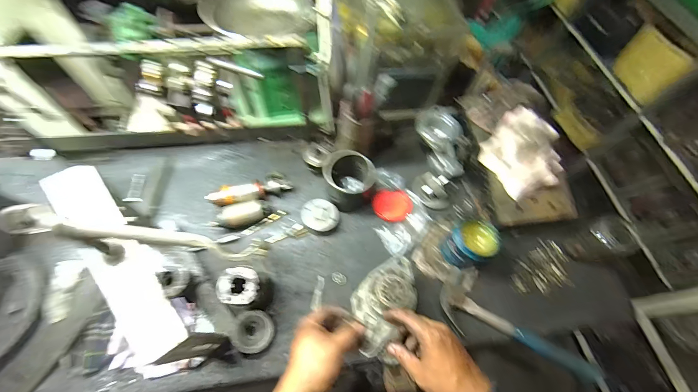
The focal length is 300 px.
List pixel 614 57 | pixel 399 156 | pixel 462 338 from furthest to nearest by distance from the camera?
pixel 614 57 > pixel 399 156 > pixel 462 338

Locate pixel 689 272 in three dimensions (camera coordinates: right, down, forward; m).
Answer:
(1.262, 0.282, 1.094)

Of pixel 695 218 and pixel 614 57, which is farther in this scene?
pixel 614 57

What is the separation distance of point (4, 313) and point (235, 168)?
20.51 inches

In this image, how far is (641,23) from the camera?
4.003 feet

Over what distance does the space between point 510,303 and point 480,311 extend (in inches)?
3.65

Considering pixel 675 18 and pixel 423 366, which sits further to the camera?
pixel 675 18

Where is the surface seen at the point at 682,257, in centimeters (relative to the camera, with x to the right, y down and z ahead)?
(125.4, 23.3, 111.2)

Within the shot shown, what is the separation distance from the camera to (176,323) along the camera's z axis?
1.201 ft

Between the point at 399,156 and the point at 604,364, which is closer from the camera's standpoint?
the point at 399,156

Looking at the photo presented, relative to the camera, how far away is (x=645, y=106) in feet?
3.789

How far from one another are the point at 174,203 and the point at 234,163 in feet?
0.577

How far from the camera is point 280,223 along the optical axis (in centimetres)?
72.1

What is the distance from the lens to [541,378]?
4.367 feet

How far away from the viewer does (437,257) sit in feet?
2.280

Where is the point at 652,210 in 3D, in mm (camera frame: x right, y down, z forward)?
(1320, 63, 1283)

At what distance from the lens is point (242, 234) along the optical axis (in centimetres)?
70.5

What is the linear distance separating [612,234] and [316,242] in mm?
618

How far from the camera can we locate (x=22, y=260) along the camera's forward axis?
0.615 m

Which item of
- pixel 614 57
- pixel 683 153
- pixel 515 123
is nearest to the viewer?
pixel 515 123

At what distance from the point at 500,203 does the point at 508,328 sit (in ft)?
0.876

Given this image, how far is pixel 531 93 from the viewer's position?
0.728 m

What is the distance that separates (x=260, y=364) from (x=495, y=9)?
220.1 cm
